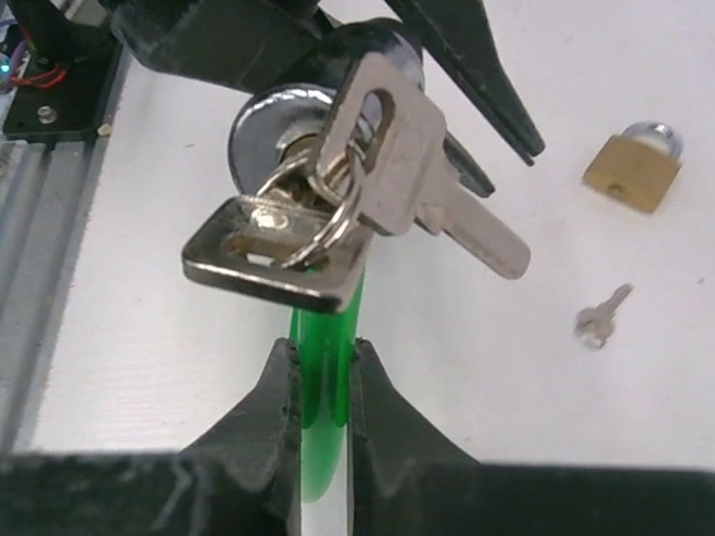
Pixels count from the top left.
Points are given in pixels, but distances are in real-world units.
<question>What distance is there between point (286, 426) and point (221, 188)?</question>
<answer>About 31.8 cm apart.</answer>
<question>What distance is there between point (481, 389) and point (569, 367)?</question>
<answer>About 5.0 cm apart.</answer>
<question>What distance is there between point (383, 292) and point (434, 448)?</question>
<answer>About 26.1 cm apart.</answer>
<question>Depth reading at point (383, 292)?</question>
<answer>34.2 cm.</answer>
